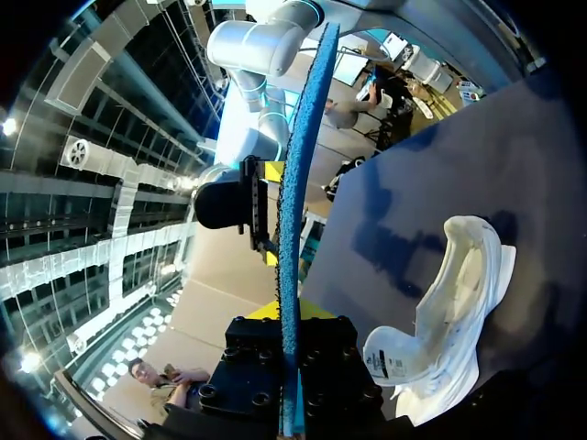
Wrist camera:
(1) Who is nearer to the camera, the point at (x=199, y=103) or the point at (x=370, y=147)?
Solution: The point at (x=370, y=147)
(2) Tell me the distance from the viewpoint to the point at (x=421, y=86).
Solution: 1.19 metres
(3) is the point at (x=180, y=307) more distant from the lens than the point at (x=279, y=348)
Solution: Yes
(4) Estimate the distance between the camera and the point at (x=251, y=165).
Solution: 0.25 metres
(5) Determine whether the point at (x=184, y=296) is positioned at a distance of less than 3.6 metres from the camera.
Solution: Yes
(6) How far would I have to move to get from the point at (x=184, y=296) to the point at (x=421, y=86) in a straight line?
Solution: 3.71 metres
